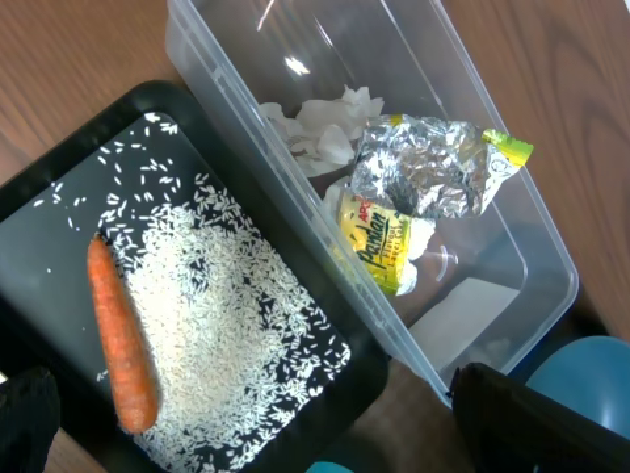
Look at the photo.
### I'm curious how wide the carrot is. Use cm. Digits only.
2.6

### How far is the black tray at (x=1, y=250) from the yellow-green wrapper at (x=381, y=237), in cm? Digits only.
25.6

### Figure out the length of the carrot. Use cm. Digits only.
13.0

### how far away is the carrot from the camera in this shot
Use cm. Digits only.
27.2

